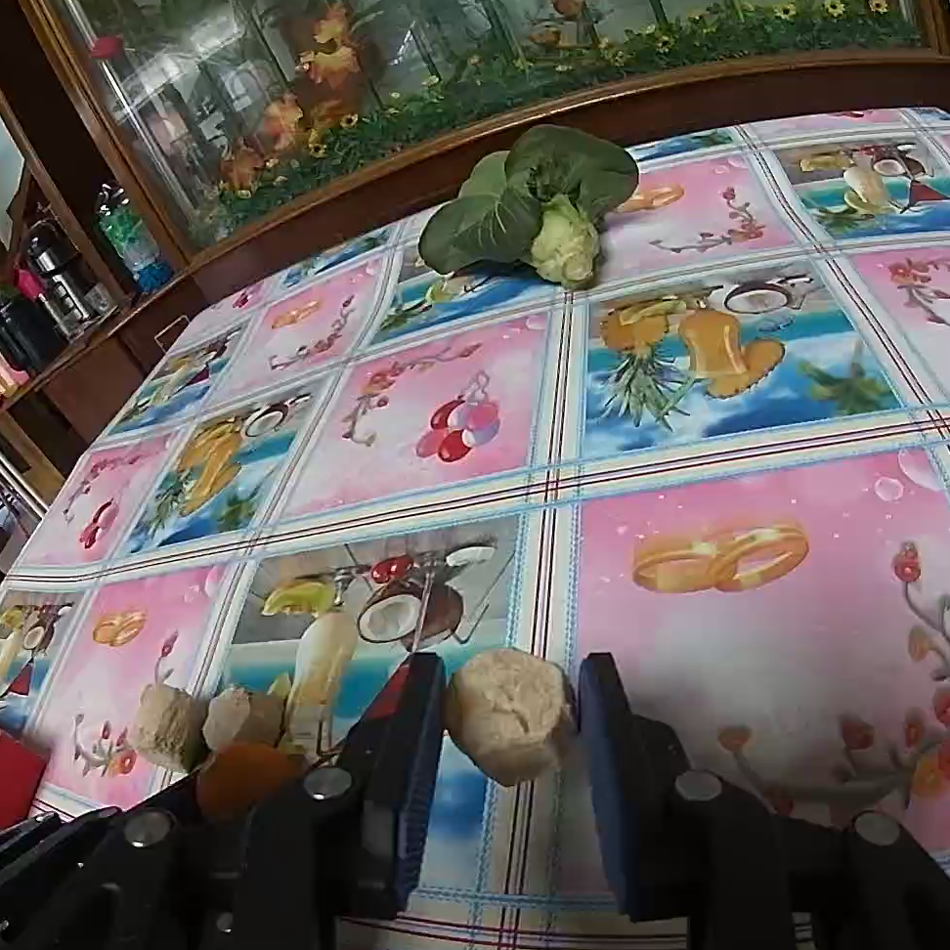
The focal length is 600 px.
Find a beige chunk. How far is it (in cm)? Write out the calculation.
Position in the image: (505, 705)
Endpoints: (494, 650), (521, 781)
Apparent span = sqrt((521 - 494)**2 + (781 - 650)**2) = 134 px
Real span ~ 2.7 cm
Depth = focal length * real span / apparent span = 600 * 2.7 / 134 = 12.1 cm
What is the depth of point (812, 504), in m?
0.169
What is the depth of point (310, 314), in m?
0.441
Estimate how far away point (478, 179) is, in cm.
33.1
